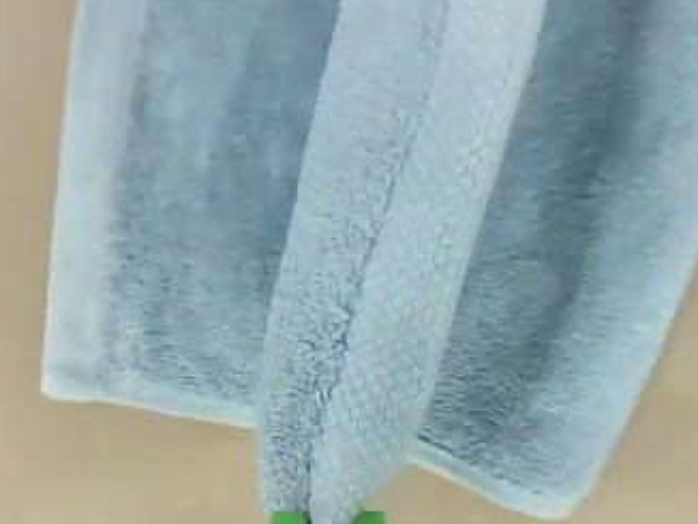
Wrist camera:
What's the camera depth reading for point (581, 199)? In inches, please.
about 7.7 inches
Please tell me the depth of point (99, 356) as seen from the camera. In inches, please.
about 8.6 inches
Distance of point (204, 454) from the lens? In inches, please.
about 9.0 inches
How far back is point (636, 518) relative to point (309, 45), as seen by the camera? In inches, please.
about 1.7 inches
